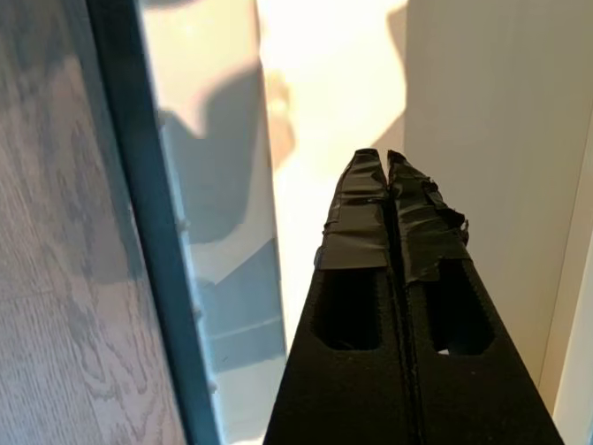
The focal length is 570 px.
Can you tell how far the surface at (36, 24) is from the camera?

45.8 cm

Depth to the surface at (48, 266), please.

56.0 cm

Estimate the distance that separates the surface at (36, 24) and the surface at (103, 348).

33.4 cm

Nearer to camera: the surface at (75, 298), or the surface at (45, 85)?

the surface at (45, 85)

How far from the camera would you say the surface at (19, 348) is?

59.3 cm

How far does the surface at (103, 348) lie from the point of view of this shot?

62.2 cm

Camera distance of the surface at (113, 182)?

54.3 cm

